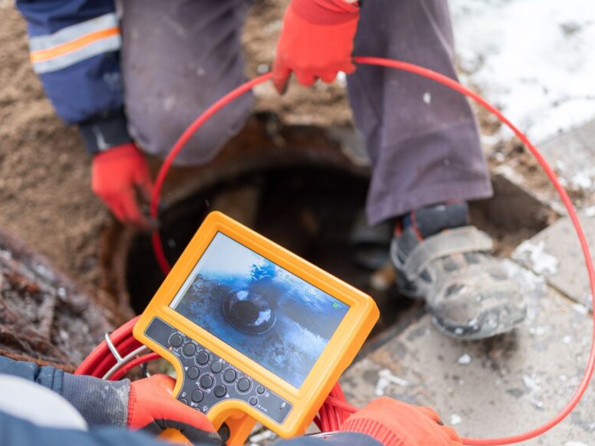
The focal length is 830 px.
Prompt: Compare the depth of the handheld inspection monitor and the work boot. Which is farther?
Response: the work boot

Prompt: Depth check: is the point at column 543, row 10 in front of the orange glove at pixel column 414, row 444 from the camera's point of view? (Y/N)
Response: N

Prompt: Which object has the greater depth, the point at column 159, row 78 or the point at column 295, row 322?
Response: the point at column 159, row 78

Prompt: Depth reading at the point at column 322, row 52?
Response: about 110.4cm

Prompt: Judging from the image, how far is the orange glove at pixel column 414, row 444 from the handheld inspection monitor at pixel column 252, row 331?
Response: about 23.1cm

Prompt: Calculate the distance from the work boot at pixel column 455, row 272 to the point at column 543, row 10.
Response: about 66.3cm

